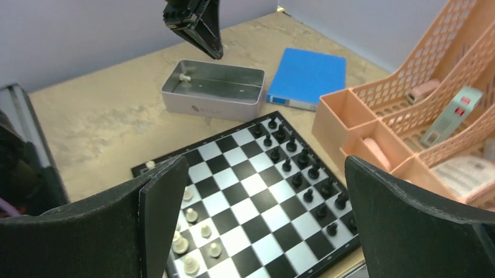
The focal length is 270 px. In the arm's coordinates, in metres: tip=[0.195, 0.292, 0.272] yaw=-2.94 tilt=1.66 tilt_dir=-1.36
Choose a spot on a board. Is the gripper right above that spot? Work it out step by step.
Board: at (267, 225)
Where the gripper would land: below the picture
Gap right in the picture: about 0.010 m
Gap up in the picture: about 0.077 m
Picture right, in the arm's axes = (cos(yaw), sin(yaw)) = (cos(-2.94), sin(-2.94)) = (-0.980, -0.200)
Picture up, in the arm's axes = (-sin(yaw), cos(yaw)) = (0.200, -0.980)
Move = gap right * picture right + gap up * picture up = 0.010 * (-0.980, -0.200) + 0.077 * (0.200, -0.980) = (0.006, -0.077) m
New position = tip + move = (0.195, 0.292) + (0.006, -0.077) = (0.201, 0.215) m
Length of the move = sqrt(0.006^2 + (-0.077)^2) = 0.077 m
Lined up (within 0.02 m)? 0.077 >= 0.02, so no
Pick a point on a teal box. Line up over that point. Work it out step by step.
Teal box: at (463, 103)
Where the gripper would land: below the picture
Gap right in the picture: about 0.316 m
Gap up in the picture: about 0.234 m
Picture right, in the arm's axes = (cos(yaw), sin(yaw)) = (cos(-2.94), sin(-2.94)) = (-0.980, -0.200)
Picture up, in the arm's axes = (-sin(yaw), cos(yaw)) = (0.200, -0.980)
Move = gap right * picture right + gap up * picture up = 0.316 * (-0.980, -0.200) + 0.234 * (0.200, -0.980) = (-0.263, -0.293) m
New position = tip + move = (0.195, 0.292) + (-0.263, -0.293) = (-0.068, -0.001) m
Length of the move = sqrt((-0.263)^2 + (-0.293)^2) = 0.394 m
Lined up already (within 0.02 m)? 0.394 >= 0.02, so no
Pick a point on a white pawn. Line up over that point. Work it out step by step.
White pawn: at (180, 242)
Where the gripper would land: below the picture
Gap right in the picture: about -0.102 m
Gap up in the picture: about 0.044 m
Picture right, in the arm's axes = (cos(yaw), sin(yaw)) = (cos(-2.94), sin(-2.94)) = (-0.980, -0.200)
Picture up, in the arm's axes = (-sin(yaw), cos(yaw)) = (0.200, -0.980)
Move = gap right * picture right + gap up * picture up = -0.102 * (-0.980, -0.200) + 0.044 * (0.200, -0.980) = (0.109, -0.023) m
New position = tip + move = (0.195, 0.292) + (0.109, -0.023) = (0.304, 0.269) m
Length of the move = sqrt(0.109^2 + (-0.023)^2) = 0.111 m
Lined up already (within 0.02 m)? 0.111 >= 0.02, so no
